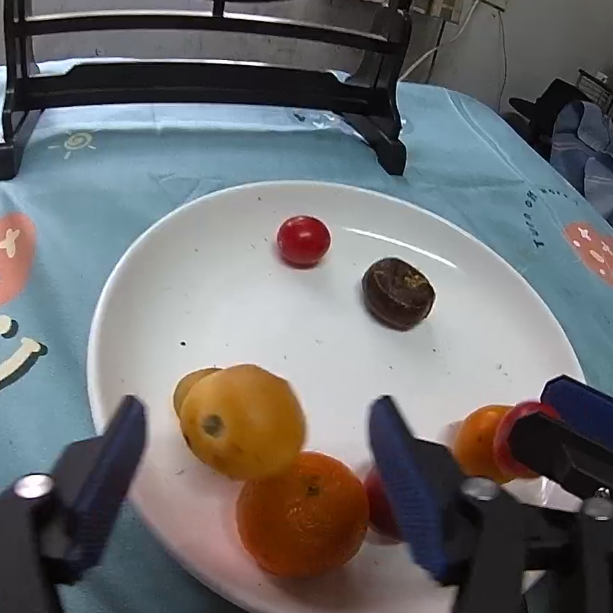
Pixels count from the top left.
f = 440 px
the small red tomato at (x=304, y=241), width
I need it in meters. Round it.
Approximately 0.03 m
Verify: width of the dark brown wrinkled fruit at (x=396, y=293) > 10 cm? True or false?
False
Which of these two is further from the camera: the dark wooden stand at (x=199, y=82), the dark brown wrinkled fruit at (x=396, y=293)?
The dark wooden stand
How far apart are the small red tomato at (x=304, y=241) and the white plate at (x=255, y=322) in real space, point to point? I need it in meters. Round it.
Approximately 0.06 m
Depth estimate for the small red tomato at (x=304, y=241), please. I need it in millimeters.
Approximately 245 mm
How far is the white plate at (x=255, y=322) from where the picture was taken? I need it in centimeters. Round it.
Approximately 22 cm
